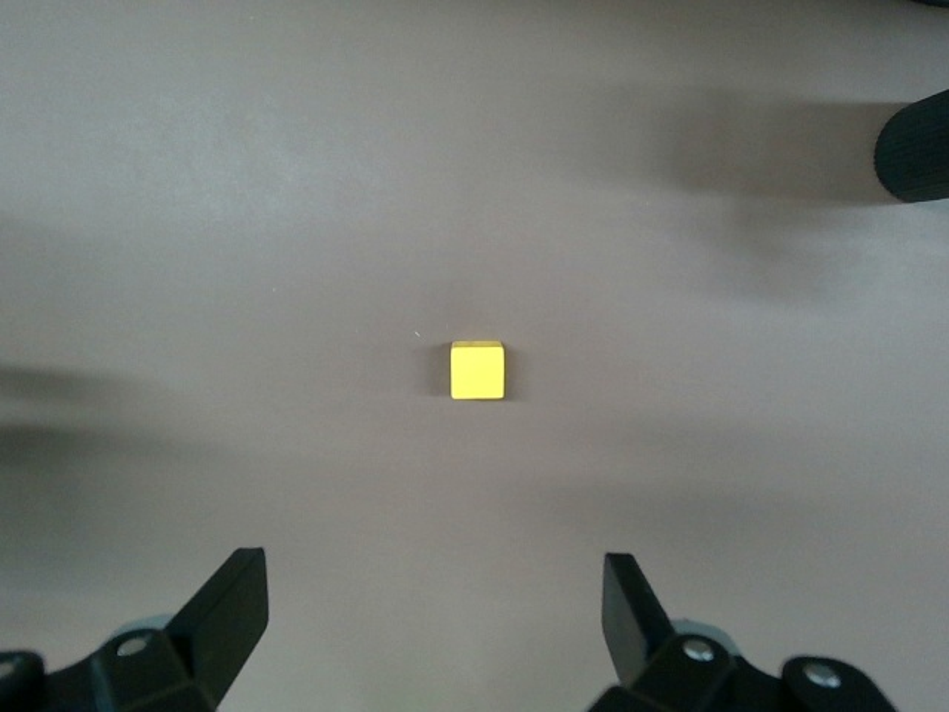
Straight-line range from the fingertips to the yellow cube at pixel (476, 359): 38.0 centimeters.
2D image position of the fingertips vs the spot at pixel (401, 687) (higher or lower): Higher.
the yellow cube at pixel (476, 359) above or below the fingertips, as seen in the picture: Above.
